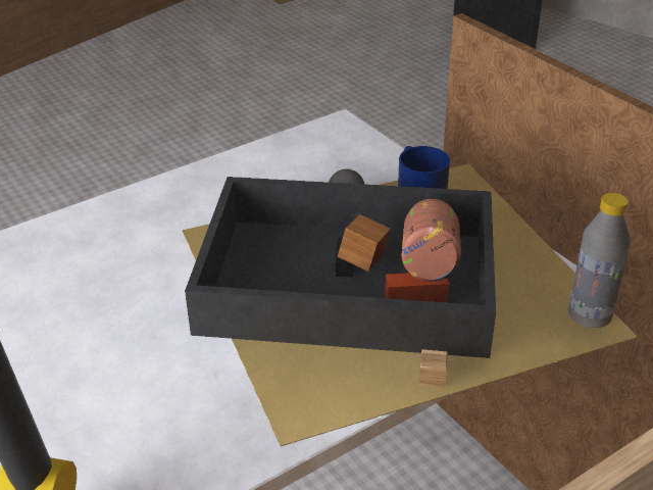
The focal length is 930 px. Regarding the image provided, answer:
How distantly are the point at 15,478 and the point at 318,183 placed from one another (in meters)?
0.635

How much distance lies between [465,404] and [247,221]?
3.291 feet

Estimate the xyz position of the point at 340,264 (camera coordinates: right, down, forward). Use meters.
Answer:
(0.019, 0.027, 1.265)

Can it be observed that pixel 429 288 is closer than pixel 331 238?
Yes

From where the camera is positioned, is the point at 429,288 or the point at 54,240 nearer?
the point at 429,288

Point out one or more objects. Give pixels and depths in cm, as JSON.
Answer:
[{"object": "cube", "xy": [363, 242], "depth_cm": 123.3}, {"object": "block", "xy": [433, 368], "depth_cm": 109.7}, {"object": "jar", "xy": [432, 241], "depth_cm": 118.3}]

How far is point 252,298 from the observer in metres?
1.139

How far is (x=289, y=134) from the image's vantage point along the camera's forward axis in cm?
159.5

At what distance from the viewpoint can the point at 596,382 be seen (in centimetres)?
175.6

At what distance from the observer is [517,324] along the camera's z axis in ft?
3.943

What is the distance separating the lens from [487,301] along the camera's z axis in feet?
3.685

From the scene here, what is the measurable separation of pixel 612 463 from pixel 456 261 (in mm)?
542

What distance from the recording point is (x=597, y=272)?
3.747 feet

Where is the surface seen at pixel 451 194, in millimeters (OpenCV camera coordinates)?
(176, -71, 1309)

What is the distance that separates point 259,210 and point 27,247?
0.343 m

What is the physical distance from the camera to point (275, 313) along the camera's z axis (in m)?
1.150

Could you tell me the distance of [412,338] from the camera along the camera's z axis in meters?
1.147
